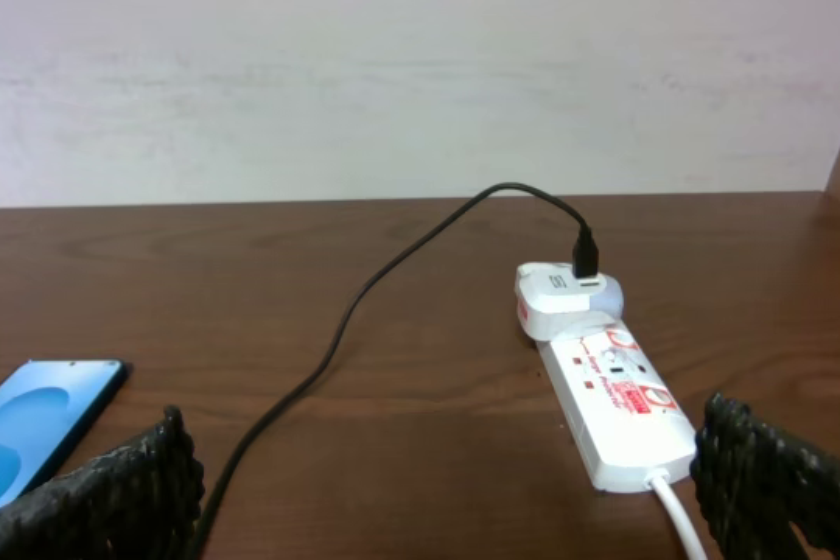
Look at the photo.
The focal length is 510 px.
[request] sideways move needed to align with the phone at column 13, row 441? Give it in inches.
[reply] About 9.7 in to the left, I think.
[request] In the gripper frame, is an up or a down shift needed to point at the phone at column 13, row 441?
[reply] It's down.
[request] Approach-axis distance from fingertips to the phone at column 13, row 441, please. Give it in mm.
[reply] 152 mm or so.
